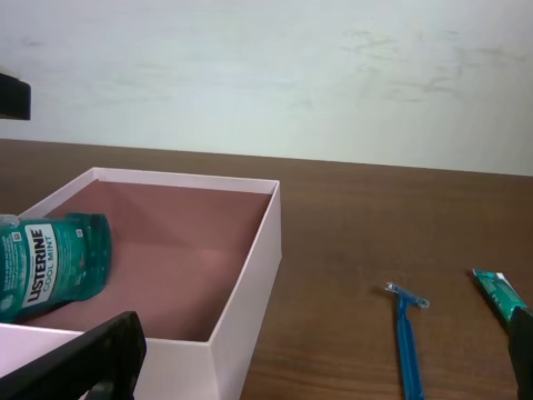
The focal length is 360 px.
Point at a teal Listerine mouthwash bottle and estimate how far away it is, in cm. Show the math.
Position in the image: (37, 261)
Edges: (37, 219), (38, 313)
Size in the image = sqrt((38 - 37)^2 + (313 - 219)^2) = 94 px
Real size: about 7.4 cm
Distance = focal length * real size / size in the image = 360 * 7.4 / 94 = 28.3 cm
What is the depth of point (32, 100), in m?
0.631
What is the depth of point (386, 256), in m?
0.403
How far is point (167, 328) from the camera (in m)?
0.304
